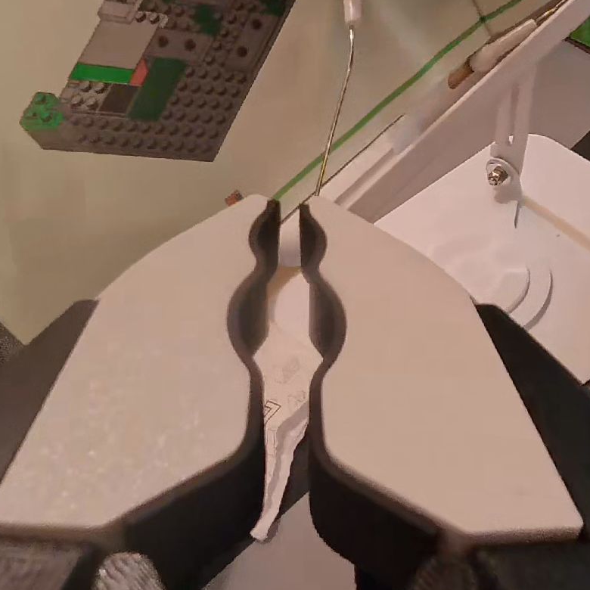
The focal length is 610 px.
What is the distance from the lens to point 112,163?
181mm

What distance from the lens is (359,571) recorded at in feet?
1.008

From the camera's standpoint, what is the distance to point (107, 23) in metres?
0.171

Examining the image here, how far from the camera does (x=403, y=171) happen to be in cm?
21.0

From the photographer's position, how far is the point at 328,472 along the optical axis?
0.237ft

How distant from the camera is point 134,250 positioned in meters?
0.189
